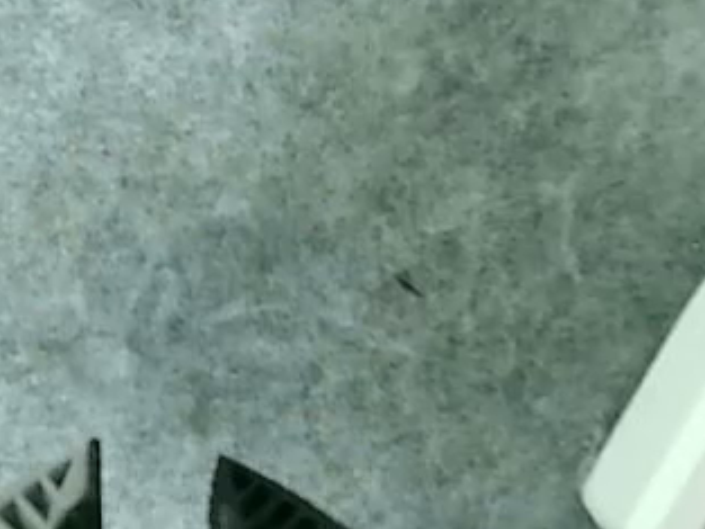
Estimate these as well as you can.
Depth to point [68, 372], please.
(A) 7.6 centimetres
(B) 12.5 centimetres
B
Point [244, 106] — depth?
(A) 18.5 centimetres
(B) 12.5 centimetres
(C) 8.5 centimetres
B
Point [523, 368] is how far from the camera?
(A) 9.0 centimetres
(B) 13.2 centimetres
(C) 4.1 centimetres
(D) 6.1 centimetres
B
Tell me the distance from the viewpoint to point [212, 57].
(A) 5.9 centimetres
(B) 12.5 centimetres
B
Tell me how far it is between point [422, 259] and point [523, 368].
1.8 centimetres.
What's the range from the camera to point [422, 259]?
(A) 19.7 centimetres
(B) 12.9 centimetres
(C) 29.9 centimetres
B
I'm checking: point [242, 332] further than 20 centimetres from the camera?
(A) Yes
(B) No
B
